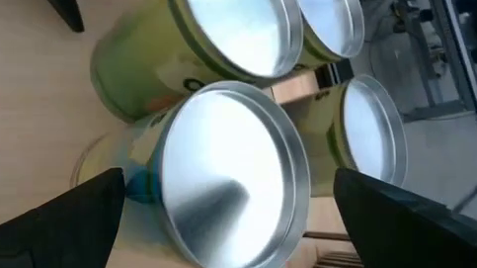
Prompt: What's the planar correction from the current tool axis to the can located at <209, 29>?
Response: Shift 0.9 cm to the left and 4.7 cm up.

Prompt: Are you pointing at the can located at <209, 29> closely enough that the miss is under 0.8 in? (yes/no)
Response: no

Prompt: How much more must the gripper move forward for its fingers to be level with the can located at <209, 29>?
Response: It's 2.4 cm.

